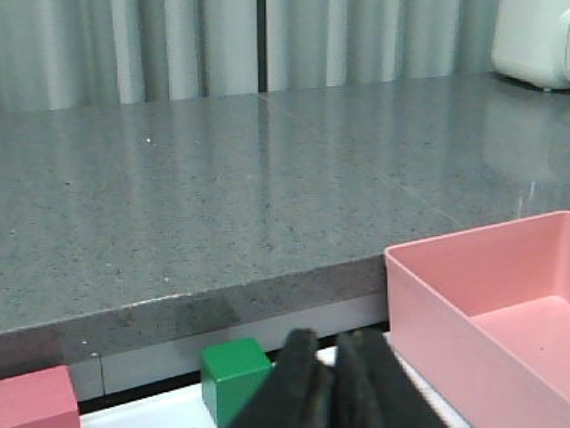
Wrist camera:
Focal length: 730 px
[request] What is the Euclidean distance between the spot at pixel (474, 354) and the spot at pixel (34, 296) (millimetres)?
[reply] It's about 358 mm.
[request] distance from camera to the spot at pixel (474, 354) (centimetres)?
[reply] Roughly 55.6 cm from the viewpoint.
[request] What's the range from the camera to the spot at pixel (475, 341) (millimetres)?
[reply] 550 mm.
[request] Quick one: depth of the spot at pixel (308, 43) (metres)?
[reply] Looks like 1.293 m.
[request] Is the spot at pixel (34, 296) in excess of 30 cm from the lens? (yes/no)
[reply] Yes.
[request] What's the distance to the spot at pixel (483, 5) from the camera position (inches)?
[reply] That's 54.8 in.
